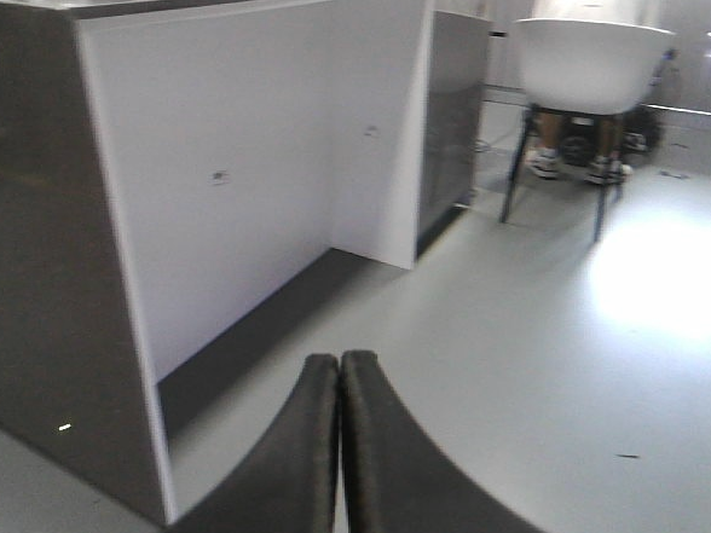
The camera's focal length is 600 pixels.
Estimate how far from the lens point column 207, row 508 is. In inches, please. 3 in
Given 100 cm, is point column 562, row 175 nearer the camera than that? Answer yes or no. No
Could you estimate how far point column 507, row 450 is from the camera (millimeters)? 1353 mm
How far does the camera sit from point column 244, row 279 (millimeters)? 1710 mm
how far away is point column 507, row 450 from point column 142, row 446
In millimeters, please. 768 mm
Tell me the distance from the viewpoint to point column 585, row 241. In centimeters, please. 227 cm
